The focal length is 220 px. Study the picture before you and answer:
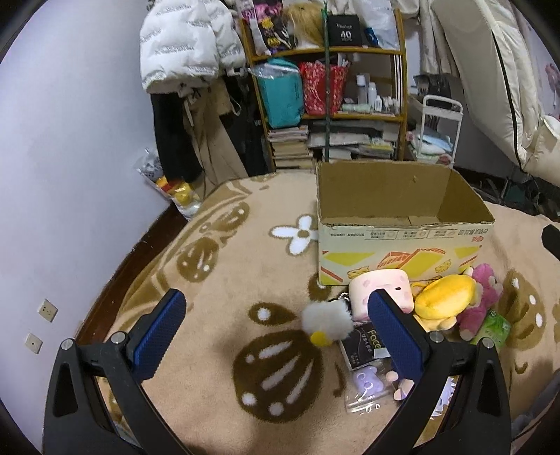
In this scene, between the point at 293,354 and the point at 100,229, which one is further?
the point at 100,229

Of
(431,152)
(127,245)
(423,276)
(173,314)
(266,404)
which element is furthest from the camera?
(127,245)

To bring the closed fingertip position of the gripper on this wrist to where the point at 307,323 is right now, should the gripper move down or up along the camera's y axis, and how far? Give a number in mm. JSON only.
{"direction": "down", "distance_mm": 71}

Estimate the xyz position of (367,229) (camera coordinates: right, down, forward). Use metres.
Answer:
(0.090, 0.001, 0.201)

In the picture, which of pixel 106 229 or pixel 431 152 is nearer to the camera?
pixel 431 152

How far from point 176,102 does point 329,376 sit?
3.405 feet

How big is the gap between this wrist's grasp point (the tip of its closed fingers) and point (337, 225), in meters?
0.102

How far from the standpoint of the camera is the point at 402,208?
1.106 feet

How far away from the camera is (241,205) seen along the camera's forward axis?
1.482ft

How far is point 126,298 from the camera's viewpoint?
0.373 metres

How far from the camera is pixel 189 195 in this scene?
3.463 ft

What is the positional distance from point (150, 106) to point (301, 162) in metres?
0.897

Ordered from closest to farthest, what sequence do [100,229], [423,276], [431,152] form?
[423,276]
[431,152]
[100,229]

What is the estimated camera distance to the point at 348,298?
26.3 centimetres

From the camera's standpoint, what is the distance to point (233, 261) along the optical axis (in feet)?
1.138

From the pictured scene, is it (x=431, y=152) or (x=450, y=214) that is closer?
(x=450, y=214)

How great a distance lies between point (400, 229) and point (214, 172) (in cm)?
104.3

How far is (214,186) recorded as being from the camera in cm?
112.1

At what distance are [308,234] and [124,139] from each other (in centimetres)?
104.7

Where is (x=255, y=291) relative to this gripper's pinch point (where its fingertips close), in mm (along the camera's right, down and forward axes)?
(-30, 54, 166)

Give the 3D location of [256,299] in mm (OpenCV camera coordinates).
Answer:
(-28, 98, 286)

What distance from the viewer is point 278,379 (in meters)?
0.204

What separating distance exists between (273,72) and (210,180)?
0.633m

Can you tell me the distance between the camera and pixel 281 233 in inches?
14.65

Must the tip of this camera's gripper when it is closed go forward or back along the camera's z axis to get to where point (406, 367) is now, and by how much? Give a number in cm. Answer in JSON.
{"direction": "back", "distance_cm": 7.1}

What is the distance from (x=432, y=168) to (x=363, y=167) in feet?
0.414

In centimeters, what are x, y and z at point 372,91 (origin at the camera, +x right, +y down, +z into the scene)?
(45.9, -65.6, 80.6)
